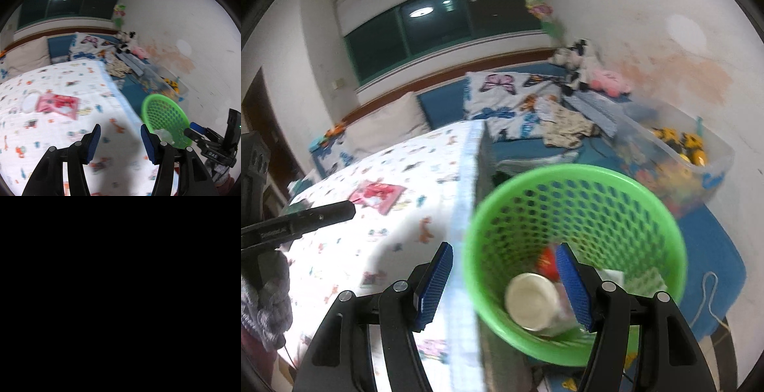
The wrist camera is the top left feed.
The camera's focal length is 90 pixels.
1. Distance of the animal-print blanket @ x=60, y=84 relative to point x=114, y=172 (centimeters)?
Roughly 32.9 centimeters
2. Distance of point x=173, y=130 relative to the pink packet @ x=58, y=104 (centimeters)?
Roughly 49.8 centimeters
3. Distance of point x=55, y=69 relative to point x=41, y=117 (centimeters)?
Roughly 26.1 centimeters
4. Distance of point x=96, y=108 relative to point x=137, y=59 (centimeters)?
Roughly 95.4 centimeters
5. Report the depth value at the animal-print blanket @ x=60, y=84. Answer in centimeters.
Roughly 28.9 centimeters
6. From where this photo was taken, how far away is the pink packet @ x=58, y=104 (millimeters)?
Roughly 196 millimeters
